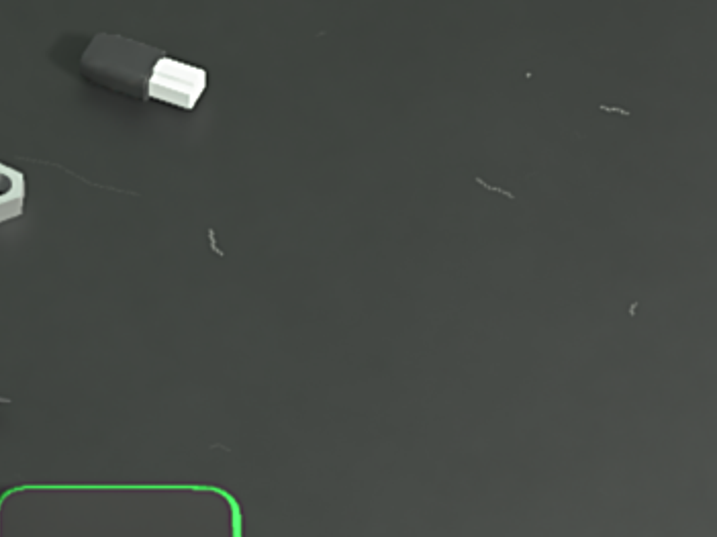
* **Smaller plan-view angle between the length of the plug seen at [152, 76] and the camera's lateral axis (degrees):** 21
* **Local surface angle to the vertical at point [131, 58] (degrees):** 89
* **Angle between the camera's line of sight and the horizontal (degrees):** 49
